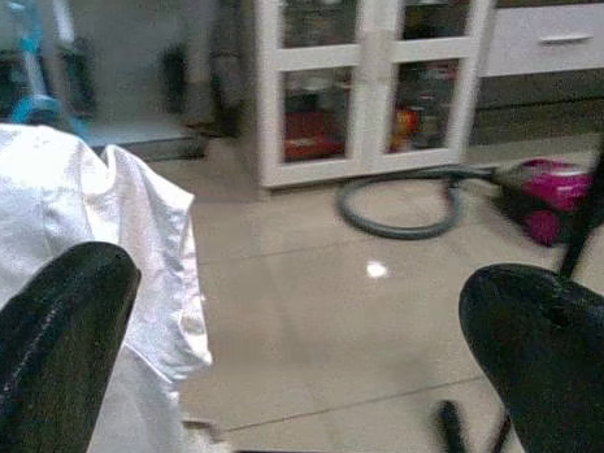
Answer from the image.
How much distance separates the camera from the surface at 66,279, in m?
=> approx. 0.075m
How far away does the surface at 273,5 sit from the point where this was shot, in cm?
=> approx. 135.7cm
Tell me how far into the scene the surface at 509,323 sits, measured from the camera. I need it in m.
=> approx. 0.089m
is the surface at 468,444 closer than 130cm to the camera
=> yes
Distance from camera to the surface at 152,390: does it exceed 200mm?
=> yes
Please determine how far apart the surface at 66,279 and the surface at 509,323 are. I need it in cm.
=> approx. 7.1cm
